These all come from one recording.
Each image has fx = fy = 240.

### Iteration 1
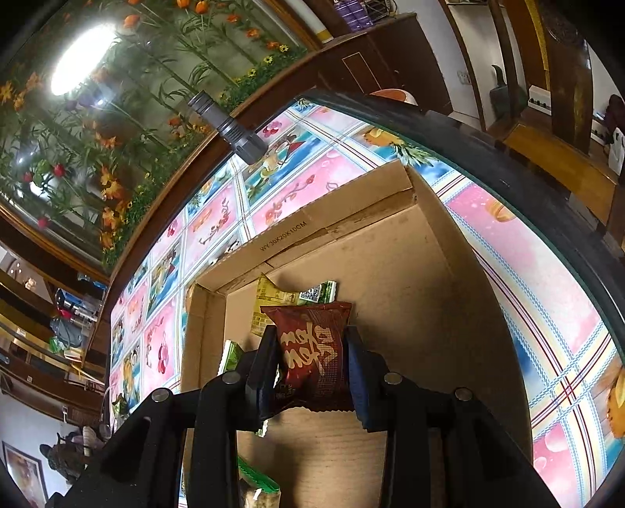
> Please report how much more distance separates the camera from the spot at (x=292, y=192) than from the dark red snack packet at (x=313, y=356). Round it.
6 inches.
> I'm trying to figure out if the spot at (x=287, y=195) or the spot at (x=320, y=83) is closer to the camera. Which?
The spot at (x=287, y=195).
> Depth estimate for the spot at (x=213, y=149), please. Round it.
38 inches.
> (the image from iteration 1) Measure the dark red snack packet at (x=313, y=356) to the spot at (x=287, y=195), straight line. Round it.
8 inches.

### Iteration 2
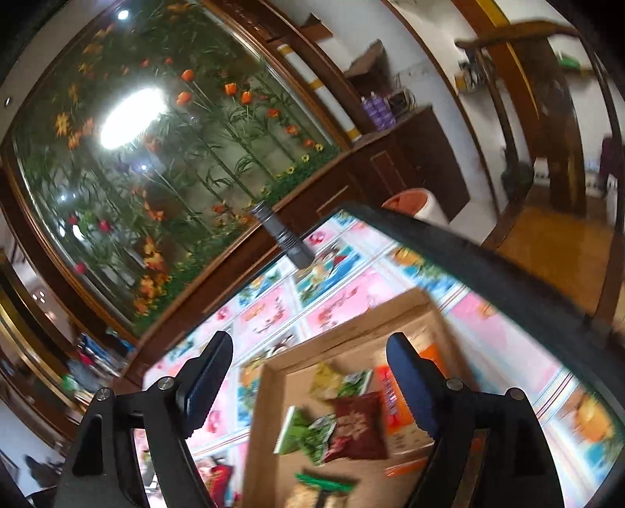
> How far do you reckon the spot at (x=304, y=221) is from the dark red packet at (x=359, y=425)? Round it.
47 inches.
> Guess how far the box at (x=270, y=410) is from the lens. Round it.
9 inches.
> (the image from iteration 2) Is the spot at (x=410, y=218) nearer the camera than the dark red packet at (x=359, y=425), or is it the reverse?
The dark red packet at (x=359, y=425).
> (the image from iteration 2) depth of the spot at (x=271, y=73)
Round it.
40 inches.
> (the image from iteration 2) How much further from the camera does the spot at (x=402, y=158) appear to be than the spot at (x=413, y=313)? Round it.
37 inches.
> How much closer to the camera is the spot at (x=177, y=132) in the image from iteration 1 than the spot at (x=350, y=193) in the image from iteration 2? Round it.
15 inches.
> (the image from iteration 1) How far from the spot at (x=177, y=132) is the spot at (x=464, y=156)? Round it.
49 inches.
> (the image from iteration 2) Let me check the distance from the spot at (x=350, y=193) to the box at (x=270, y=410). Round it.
49 inches.
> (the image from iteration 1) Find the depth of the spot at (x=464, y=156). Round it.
6 inches.
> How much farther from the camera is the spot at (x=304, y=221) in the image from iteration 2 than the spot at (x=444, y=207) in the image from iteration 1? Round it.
46 inches.
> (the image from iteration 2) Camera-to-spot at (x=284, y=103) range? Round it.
44 inches.
